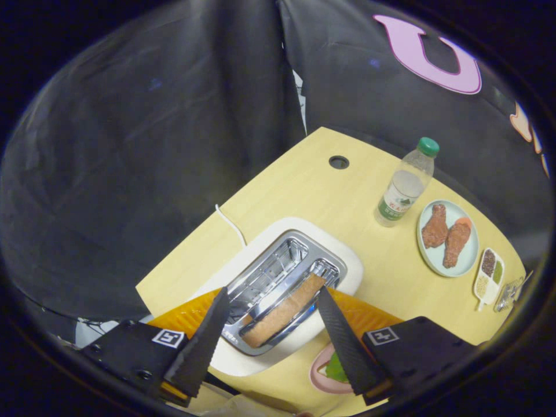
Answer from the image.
Input: Would you say the spot at 127,185 is behind the pale blue plate located at 437,259, depth-wise, from the camera's view?
Output: yes
Input: Give me the difference in range between the spot at 354,146 and the spot at 143,282, the first being farther. (in meters)
Output: 0.186
Input: I'm checking: the pale wooden table located at 321,191 further than 0.2 metres from the camera?
Output: yes
Input: Is the distance from the camera to the spot at 225,183 smaller than the distance from the camera to the spot at 204,88?
Output: no
Input: Can you tell if the spot at 426,289 is closer to the camera than the spot at 231,346?
Output: no
